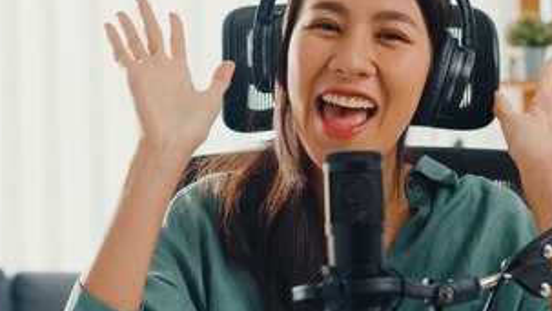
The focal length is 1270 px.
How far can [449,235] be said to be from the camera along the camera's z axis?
60.2 inches

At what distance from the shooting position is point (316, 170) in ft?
5.10

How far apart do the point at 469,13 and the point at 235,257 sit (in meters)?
0.40

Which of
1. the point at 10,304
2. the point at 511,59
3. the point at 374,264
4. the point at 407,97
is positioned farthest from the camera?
the point at 511,59

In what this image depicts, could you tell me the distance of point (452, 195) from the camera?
1564 millimetres

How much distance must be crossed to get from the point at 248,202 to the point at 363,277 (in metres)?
0.75

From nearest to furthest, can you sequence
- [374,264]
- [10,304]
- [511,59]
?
1. [374,264]
2. [10,304]
3. [511,59]

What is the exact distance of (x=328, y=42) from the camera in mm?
1429

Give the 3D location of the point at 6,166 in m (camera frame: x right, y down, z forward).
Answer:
(-0.84, 0.03, 3.99)

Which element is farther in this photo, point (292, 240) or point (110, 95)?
point (110, 95)

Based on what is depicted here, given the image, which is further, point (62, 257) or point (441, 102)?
point (62, 257)

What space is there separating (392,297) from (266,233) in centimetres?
70

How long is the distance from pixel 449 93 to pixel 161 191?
392 mm

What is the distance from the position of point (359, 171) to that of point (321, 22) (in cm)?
61

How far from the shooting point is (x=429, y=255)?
152 centimetres

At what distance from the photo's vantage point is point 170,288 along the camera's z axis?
1.46m

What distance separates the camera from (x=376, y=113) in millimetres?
1408

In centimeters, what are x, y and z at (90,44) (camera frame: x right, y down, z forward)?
(-59, -35, 407)

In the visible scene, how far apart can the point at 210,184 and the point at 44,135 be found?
2.53 metres

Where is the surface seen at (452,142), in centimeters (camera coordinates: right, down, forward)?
(62, -4, 442)

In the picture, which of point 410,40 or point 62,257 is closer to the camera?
point 410,40

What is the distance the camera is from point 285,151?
1.55 m

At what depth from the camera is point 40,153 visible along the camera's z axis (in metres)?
4.04
